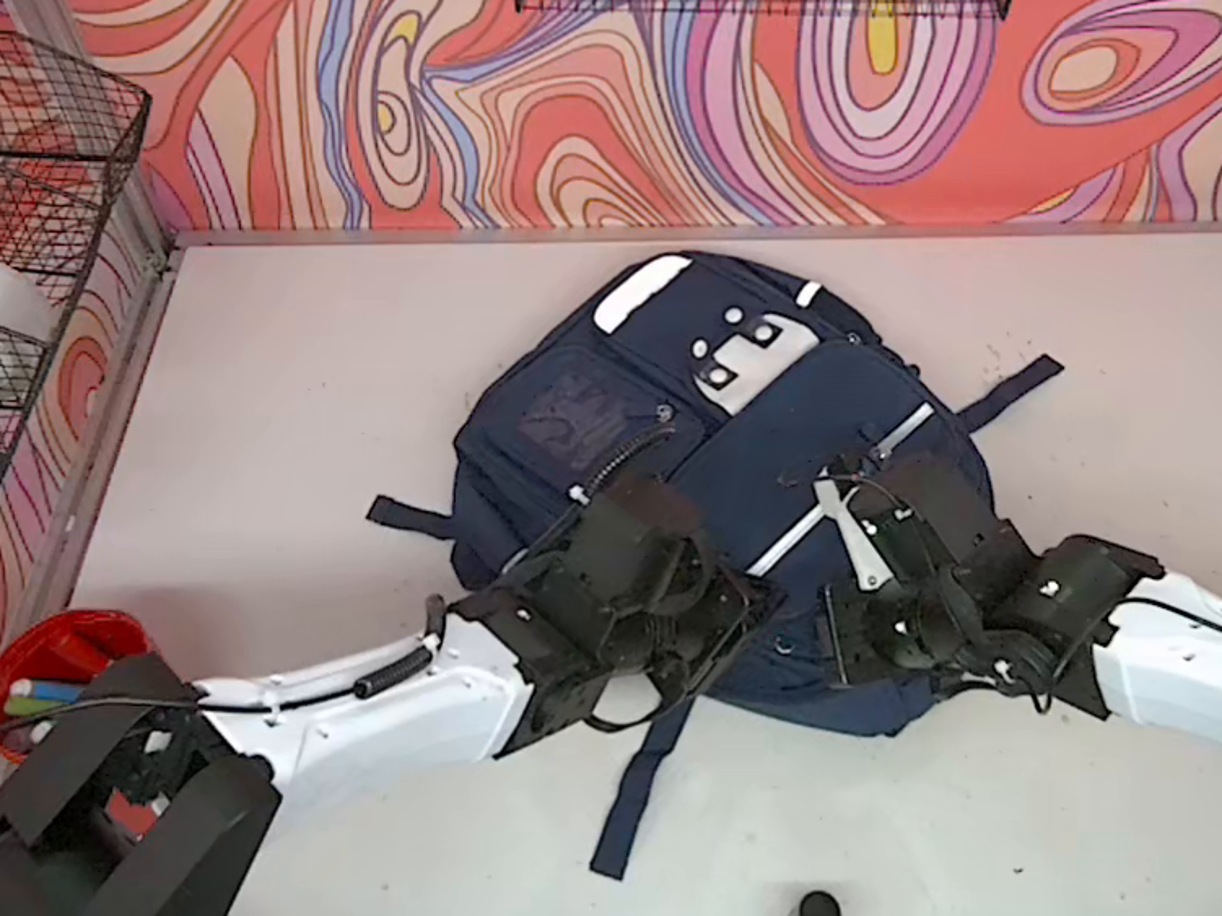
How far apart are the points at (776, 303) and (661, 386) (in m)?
0.14
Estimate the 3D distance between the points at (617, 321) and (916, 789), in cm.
45.1
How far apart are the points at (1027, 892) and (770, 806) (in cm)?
18.6
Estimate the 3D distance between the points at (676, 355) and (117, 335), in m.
0.60
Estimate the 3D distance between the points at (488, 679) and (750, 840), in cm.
34.8
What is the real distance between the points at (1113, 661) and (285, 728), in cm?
37.7
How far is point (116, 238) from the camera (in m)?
1.21
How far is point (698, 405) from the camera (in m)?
0.98
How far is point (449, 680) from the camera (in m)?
0.58
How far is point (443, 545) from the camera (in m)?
0.99
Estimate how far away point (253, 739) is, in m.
0.47
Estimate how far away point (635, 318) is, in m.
1.05
